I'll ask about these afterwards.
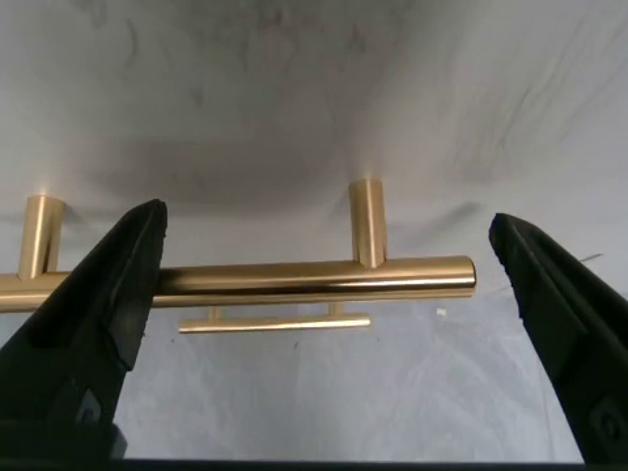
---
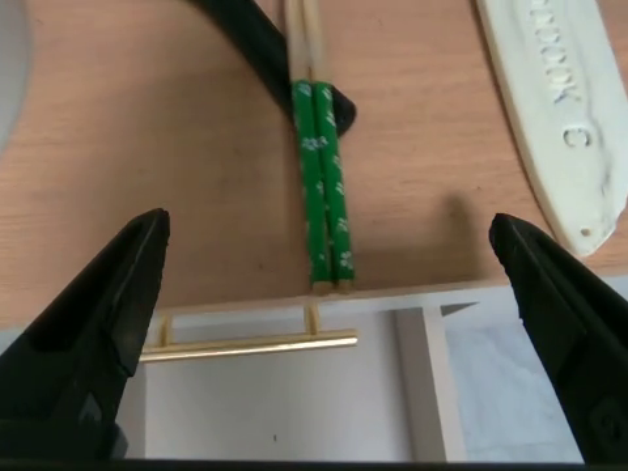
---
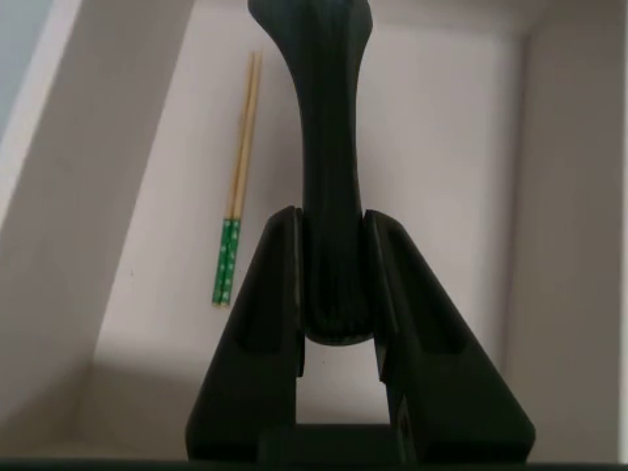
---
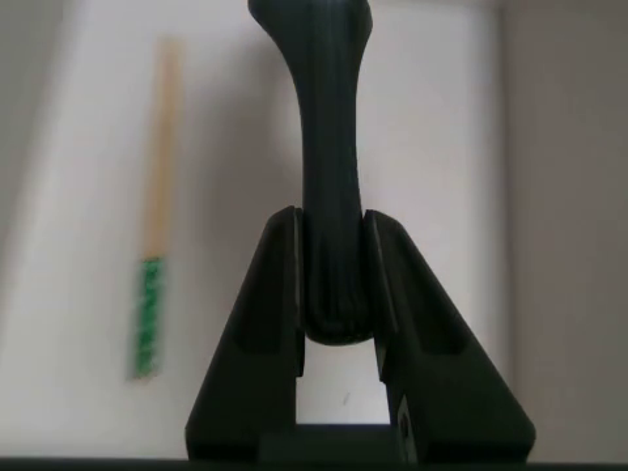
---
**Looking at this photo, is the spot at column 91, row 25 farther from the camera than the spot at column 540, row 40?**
yes

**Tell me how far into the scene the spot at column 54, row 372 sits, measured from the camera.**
23.7 centimetres

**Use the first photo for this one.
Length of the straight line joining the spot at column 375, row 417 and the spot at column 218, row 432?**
19.1 centimetres

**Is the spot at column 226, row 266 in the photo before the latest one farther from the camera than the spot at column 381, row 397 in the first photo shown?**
no

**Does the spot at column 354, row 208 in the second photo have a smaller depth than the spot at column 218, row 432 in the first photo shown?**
yes

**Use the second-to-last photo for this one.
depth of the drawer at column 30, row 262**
25.4 centimetres

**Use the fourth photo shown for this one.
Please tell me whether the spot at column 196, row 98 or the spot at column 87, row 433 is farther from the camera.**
the spot at column 196, row 98

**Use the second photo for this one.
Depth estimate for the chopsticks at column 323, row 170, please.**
17.1 centimetres

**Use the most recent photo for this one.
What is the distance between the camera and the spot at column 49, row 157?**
26.2 centimetres

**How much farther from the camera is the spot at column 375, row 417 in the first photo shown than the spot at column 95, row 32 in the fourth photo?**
22.5 centimetres

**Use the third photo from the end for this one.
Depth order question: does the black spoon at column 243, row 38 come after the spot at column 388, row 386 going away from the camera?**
no

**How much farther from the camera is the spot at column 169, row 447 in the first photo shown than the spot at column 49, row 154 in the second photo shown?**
33.1 centimetres

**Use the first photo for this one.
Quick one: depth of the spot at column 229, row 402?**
51.4 centimetres

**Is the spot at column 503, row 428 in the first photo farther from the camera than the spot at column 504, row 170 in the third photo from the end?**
yes

